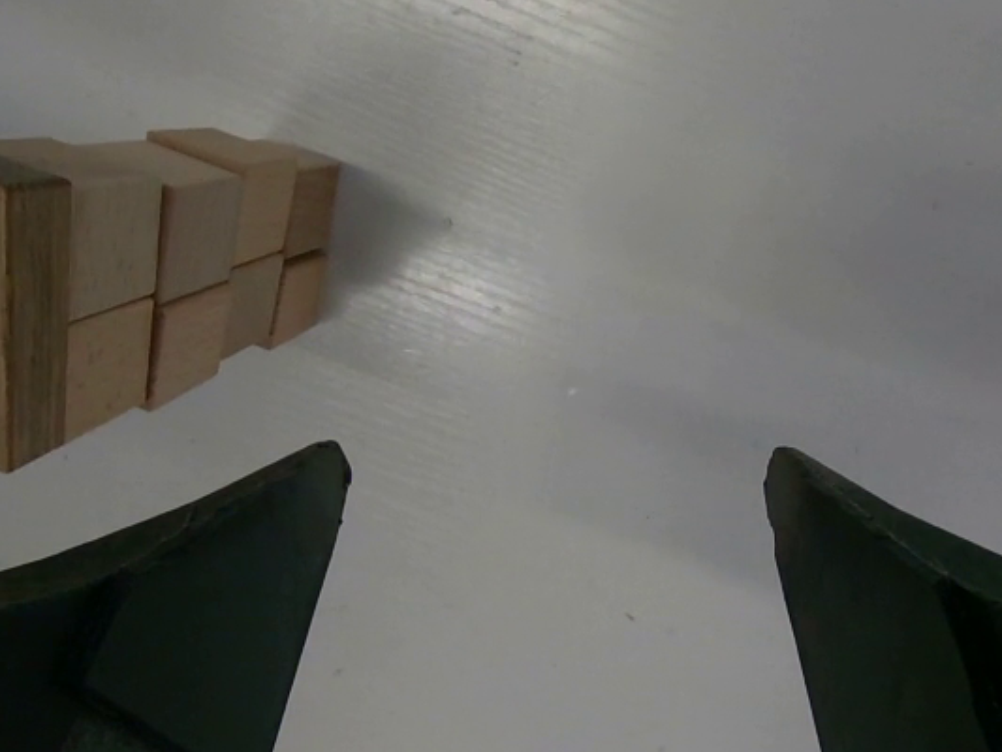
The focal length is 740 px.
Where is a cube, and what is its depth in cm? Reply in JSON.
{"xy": [202, 196], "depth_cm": 18.1}
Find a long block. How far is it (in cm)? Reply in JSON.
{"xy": [14, 205], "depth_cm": 12.7}
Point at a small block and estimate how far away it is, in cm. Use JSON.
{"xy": [106, 343], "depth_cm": 16.3}
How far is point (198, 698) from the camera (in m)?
0.096
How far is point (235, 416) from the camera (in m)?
0.292
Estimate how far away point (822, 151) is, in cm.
22.8
